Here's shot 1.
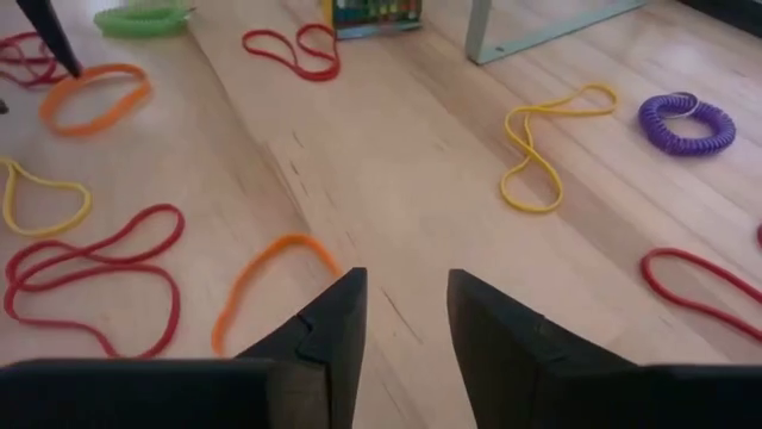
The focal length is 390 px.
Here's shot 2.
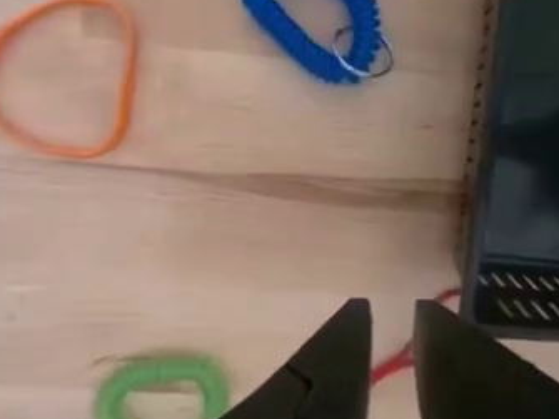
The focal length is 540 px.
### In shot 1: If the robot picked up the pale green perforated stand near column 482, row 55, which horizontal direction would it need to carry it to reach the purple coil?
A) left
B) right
B

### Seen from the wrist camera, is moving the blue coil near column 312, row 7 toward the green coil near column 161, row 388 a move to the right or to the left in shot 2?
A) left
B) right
A

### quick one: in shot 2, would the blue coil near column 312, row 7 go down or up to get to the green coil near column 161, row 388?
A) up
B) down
B

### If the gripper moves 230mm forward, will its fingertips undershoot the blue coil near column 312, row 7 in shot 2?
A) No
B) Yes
A

